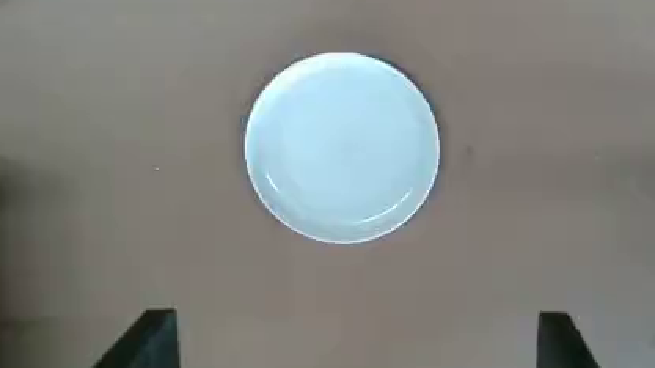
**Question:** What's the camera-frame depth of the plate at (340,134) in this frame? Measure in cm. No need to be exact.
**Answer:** about 58 cm

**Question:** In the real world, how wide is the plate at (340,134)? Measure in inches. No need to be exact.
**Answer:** about 7 in

